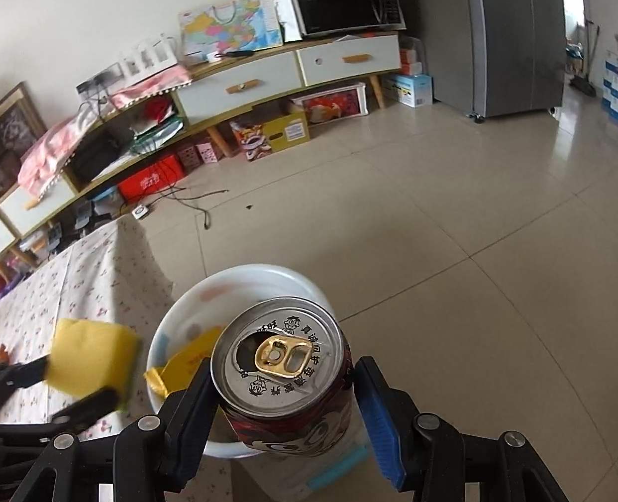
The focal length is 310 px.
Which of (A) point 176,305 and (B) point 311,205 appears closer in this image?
(A) point 176,305

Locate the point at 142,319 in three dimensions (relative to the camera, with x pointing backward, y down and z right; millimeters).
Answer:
(-332, 81, -205)

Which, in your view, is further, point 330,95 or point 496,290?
point 330,95

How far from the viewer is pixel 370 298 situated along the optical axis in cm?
62.0

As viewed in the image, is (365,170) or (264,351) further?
(365,170)

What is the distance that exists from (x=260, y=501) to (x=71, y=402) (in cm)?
34.3

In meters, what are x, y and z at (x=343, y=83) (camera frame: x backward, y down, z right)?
(-1.202, -0.740, 0.160)

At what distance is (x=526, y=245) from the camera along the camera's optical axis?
2.088 ft

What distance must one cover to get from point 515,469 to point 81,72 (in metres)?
1.559

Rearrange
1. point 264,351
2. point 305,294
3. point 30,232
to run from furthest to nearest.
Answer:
point 30,232 > point 305,294 > point 264,351

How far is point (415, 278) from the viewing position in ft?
2.076

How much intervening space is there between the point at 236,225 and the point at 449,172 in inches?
26.86

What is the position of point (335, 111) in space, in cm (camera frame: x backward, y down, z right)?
(-126.2, -62.0, 12.4)

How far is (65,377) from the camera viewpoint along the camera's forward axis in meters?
0.157

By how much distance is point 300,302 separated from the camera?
112 millimetres

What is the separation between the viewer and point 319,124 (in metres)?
1.282

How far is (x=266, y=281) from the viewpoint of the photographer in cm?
31.4

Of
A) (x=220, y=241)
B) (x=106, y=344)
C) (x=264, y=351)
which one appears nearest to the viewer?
(x=264, y=351)

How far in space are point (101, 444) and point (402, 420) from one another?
0.086 metres

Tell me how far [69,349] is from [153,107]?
3.778ft

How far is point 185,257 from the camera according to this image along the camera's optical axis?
82.6 centimetres

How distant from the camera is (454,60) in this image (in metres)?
1.040

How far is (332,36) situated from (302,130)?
43.4 centimetres
